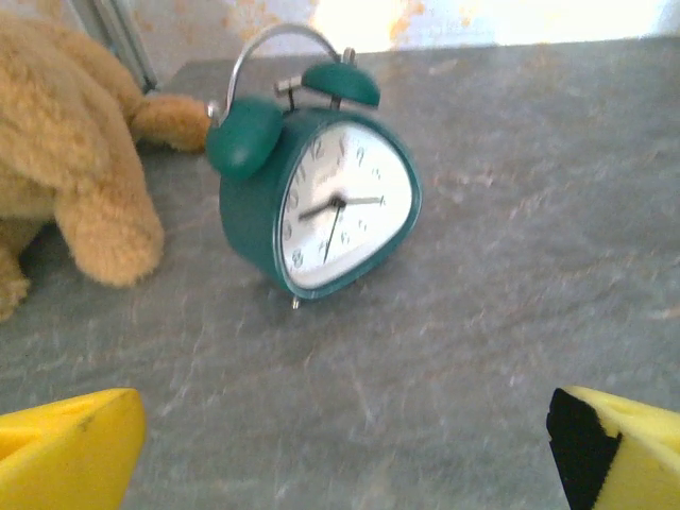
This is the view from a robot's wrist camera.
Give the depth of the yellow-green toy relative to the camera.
no yellow-green toy in this image
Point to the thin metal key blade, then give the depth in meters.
thin metal key blade not visible
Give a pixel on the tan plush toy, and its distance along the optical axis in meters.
(74, 181), 0.192 metres
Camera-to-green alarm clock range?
0.185 metres
